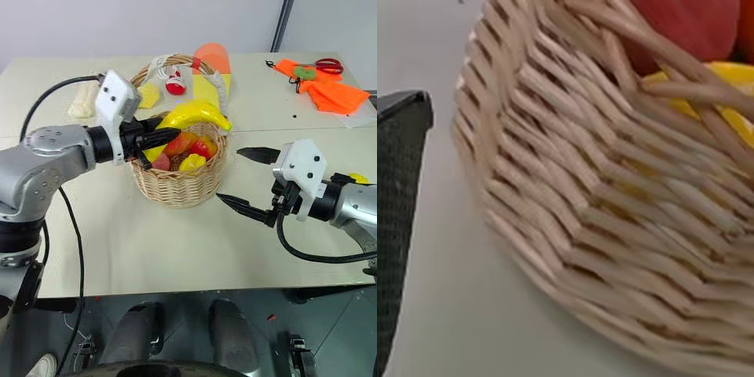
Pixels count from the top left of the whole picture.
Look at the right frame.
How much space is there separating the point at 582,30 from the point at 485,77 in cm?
5.6

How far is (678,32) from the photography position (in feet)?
0.880

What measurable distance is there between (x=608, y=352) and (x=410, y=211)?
5.86 inches

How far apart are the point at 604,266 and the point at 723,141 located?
0.197ft

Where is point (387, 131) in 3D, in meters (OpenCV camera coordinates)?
(-0.020, -0.006, 0.087)

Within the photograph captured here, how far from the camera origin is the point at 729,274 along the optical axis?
0.196m

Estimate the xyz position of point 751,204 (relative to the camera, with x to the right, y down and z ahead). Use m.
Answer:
(0.043, 0.004, 0.179)

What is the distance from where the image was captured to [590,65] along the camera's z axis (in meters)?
0.185

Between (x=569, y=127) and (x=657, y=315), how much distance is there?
57 millimetres

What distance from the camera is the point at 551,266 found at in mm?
228

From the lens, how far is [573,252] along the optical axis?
21.9 cm

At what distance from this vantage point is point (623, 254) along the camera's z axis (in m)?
0.209

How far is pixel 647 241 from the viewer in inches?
7.94

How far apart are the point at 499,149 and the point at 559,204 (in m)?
0.027

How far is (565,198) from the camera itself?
0.701ft

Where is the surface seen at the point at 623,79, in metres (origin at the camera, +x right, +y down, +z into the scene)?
(0.014, -0.025, 0.177)

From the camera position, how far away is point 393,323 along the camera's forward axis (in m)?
0.091

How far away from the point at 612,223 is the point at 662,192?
0.020 metres
